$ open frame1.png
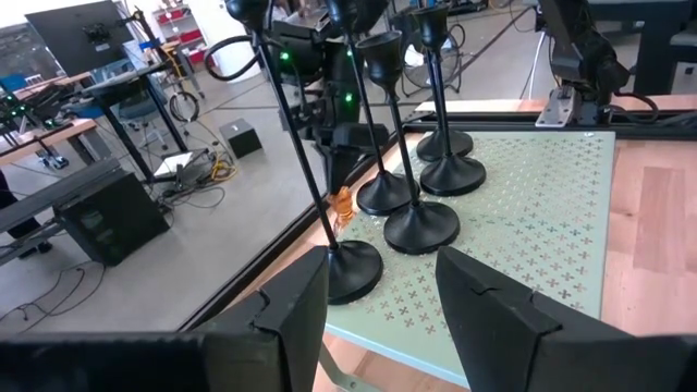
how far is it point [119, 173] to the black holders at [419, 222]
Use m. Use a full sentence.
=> Taking depth into account, point [119, 173] and the black holders at [419, 222] are 2.73m apart.
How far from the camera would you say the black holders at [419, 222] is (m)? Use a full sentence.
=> The black holders at [419, 222] lie at roughly 0.31m from the camera.
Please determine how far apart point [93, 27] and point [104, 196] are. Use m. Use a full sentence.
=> Point [93, 27] and point [104, 196] sit about 1.30m from each other.
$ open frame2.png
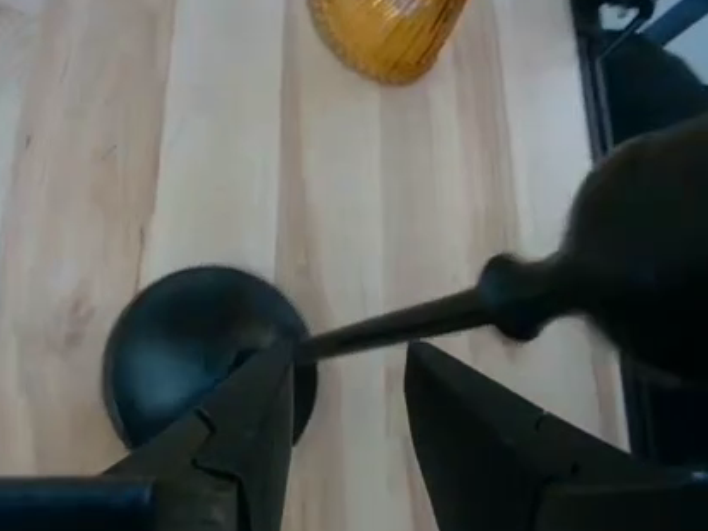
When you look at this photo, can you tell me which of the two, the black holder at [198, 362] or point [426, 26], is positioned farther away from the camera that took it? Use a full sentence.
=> Out of the black holder at [198, 362] and point [426, 26], the one further from the camera is point [426, 26].
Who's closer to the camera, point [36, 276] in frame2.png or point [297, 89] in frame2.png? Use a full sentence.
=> Checking point [36, 276] in frame2.png against point [297, 89] in frame2.png, the one with less depth is point [36, 276] in frame2.png.
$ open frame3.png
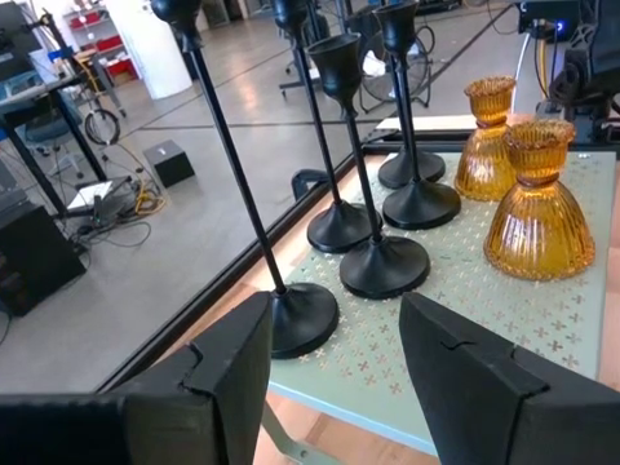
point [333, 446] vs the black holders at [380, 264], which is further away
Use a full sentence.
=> Given point [333, 446] and the black holders at [380, 264], the farther one from the lens is point [333, 446].
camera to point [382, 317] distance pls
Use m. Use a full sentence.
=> The distance from the camera to point [382, 317] is 0.28m.
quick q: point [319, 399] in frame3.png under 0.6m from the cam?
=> Yes.
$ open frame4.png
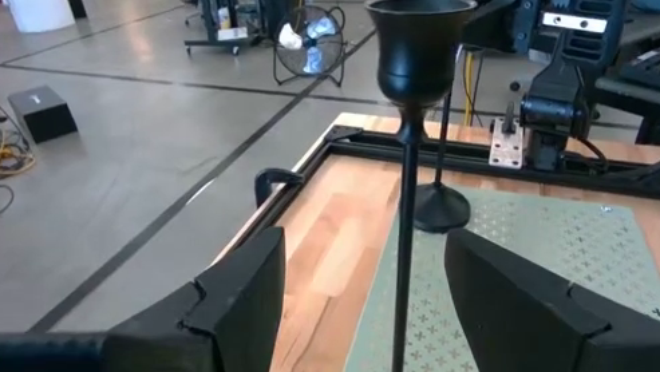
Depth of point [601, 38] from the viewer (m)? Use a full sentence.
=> By my estimate, point [601, 38] is 0.32m from the camera.
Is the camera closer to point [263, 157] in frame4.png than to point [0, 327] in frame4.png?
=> No.
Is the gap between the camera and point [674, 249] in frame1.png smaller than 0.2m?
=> No.
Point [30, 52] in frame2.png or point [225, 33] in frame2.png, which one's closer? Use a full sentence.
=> Comparing point [225, 33] in frame2.png with point [30, 52] in frame2.png, the nearer to the camera is point [30, 52] in frame2.png.
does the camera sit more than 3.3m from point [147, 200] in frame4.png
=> No.
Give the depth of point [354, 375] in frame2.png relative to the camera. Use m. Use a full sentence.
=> In camera coordinates, point [354, 375] in frame2.png has a depth of 0.20m.
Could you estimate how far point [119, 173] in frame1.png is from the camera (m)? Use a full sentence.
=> In camera coordinates, point [119, 173] in frame1.png has a depth of 2.44m.
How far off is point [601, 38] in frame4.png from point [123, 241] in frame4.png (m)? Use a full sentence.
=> The distance separating point [123, 241] in frame4.png and point [601, 38] in frame4.png is roughly 2.14m.
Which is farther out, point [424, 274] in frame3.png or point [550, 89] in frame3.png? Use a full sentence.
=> Of point [424, 274] in frame3.png and point [550, 89] in frame3.png, the camera is farther from point [550, 89] in frame3.png.
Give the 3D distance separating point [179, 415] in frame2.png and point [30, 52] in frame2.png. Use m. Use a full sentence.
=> Point [179, 415] in frame2.png and point [30, 52] in frame2.png are 0.12m apart.
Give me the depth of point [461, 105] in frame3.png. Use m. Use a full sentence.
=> Point [461, 105] in frame3.png lies at roughly 3.09m from the camera.
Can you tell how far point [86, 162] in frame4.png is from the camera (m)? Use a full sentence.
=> Along the camera's viewing axis, point [86, 162] in frame4.png is 2.70m out.
